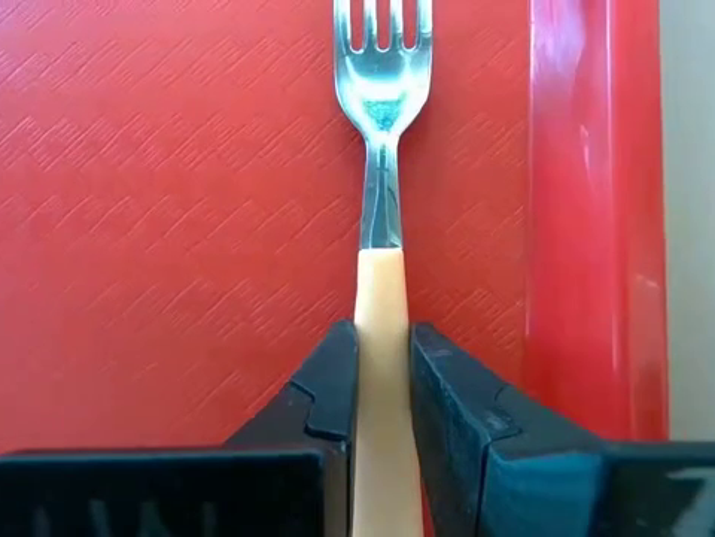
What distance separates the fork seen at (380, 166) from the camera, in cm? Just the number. 11.1
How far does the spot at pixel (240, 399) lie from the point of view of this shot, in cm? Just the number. 11.8
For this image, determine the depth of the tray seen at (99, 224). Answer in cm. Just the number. 12.5
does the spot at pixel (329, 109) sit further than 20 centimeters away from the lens nope
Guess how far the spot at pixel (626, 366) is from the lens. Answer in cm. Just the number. 10.1
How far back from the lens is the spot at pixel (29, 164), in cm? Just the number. 12.8
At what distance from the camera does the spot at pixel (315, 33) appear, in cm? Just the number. 12.8
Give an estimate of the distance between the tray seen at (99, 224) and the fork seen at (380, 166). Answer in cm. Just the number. 7.5
